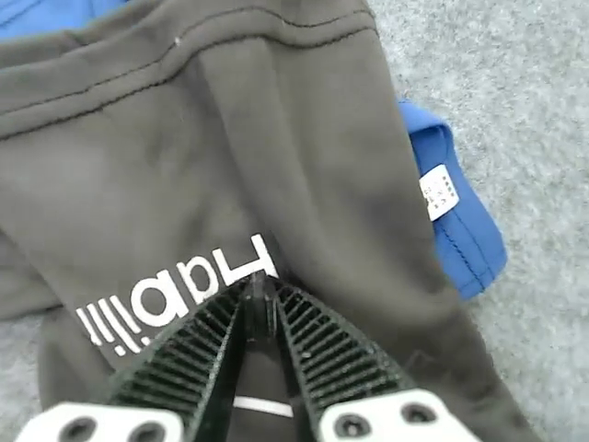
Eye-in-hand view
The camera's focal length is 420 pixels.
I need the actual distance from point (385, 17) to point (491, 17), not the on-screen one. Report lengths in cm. The distance of point (385, 17) from point (491, 17) is about 5.9 centimeters.
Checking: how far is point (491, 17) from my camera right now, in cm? Point (491, 17) sits 22.1 centimeters from the camera.
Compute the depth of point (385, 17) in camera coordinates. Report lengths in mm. Looking through the camera, point (385, 17) is about 212 millimeters away.
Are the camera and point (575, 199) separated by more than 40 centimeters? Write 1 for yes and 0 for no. 0
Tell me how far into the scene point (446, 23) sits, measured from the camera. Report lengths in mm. The z-distance from the camera to point (446, 23) is 216 millimeters.
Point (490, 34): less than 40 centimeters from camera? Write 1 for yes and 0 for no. 1
